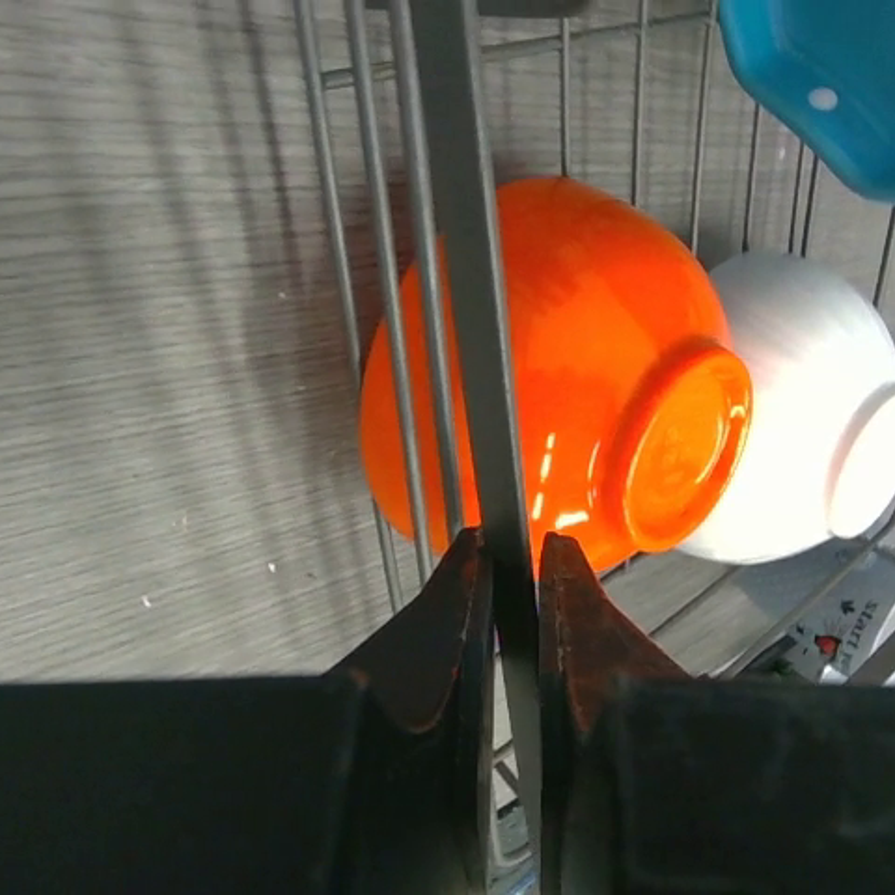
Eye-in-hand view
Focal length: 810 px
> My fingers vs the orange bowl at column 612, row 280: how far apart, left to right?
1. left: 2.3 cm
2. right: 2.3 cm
2
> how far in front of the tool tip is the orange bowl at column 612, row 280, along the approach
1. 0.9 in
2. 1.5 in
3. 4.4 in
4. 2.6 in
4
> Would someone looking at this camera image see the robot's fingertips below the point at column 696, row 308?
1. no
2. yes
2
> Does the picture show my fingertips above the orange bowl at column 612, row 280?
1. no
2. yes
1
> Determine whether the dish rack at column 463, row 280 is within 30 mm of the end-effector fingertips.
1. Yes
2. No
2
